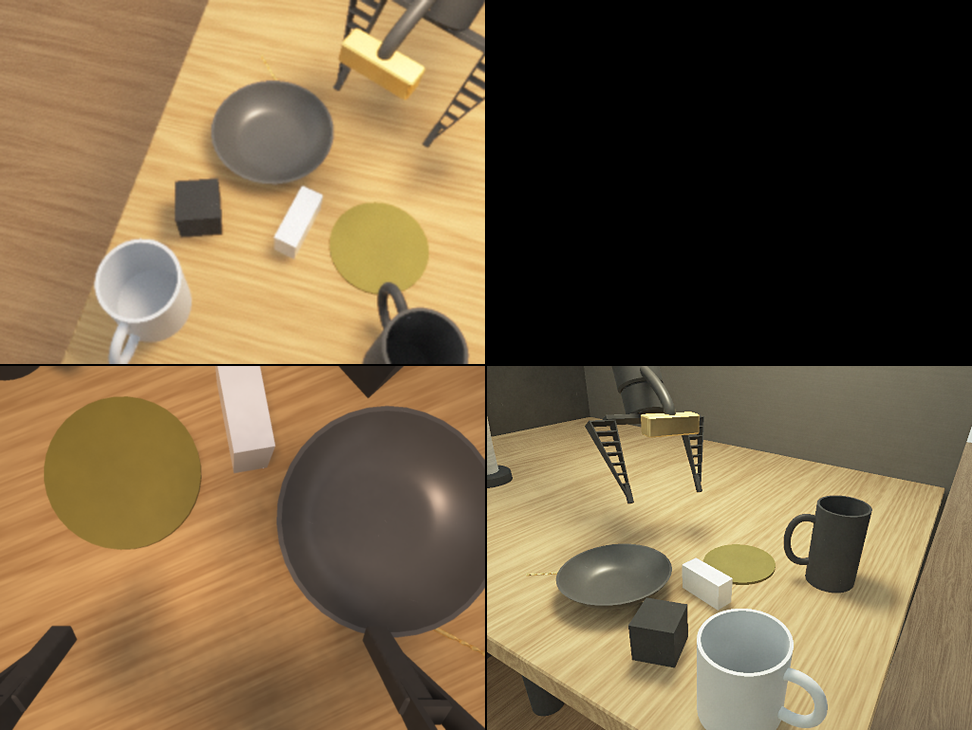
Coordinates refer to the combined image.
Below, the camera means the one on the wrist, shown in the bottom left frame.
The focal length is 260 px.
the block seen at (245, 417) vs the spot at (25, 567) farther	The spot at (25, 567)
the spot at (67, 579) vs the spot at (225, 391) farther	The spot at (67, 579)
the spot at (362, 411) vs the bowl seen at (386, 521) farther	The bowl seen at (386, 521)
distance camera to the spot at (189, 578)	177 mm
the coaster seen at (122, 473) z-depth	174 mm
